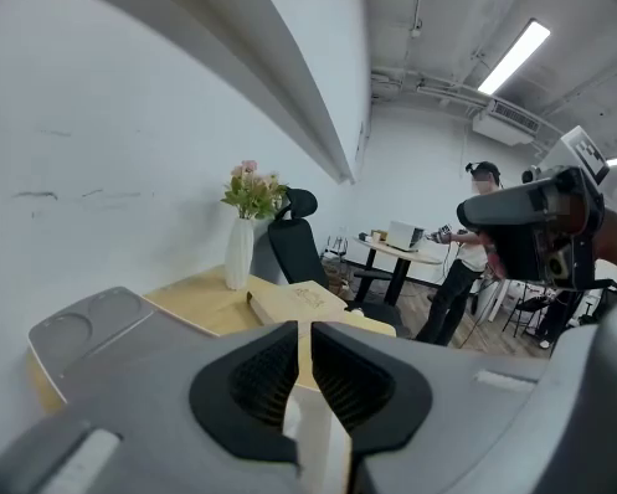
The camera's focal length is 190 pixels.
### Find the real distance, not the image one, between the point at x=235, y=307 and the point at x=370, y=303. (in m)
about 0.99 m

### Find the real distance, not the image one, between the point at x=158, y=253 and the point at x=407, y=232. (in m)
about 1.87 m

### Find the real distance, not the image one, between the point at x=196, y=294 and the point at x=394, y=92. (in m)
about 3.87 m

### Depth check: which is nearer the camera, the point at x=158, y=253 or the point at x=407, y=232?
the point at x=158, y=253

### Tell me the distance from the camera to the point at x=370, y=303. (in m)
about 1.21 m

